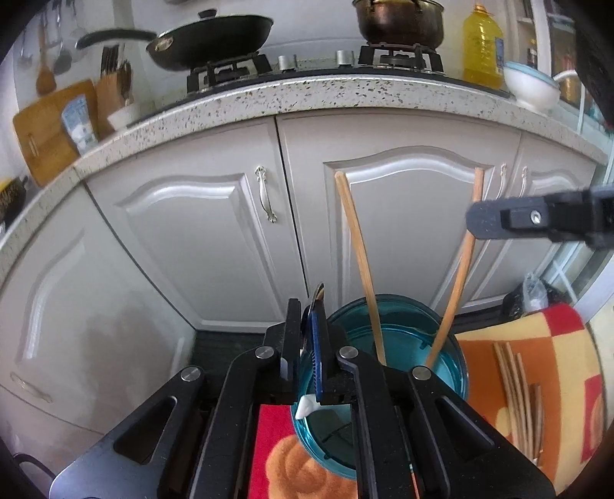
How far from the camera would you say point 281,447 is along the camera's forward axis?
0.189 meters

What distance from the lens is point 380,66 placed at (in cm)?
40.4

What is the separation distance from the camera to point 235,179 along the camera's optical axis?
35.9 cm

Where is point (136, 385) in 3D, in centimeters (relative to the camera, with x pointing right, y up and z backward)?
(-44.8, -36.1, -43.7)

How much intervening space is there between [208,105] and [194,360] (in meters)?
0.813

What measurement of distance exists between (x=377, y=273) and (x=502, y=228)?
45.8 centimetres

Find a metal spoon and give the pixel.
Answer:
(319, 293)

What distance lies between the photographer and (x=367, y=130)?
29.7cm

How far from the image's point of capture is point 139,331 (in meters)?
0.509

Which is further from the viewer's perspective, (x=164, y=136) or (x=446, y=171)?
(x=446, y=171)

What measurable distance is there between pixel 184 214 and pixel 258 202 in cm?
15.6

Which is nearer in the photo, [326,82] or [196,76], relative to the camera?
[326,82]

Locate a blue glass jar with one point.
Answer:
(406,337)

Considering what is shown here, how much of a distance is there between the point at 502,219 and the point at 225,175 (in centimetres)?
36.7

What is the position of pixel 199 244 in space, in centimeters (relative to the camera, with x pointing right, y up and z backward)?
(-22.1, 1.4, -46.9)

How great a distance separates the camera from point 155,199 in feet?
1.257

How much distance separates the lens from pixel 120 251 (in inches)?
18.43

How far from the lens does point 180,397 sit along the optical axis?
0.055 meters

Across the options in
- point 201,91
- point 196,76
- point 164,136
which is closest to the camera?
point 164,136
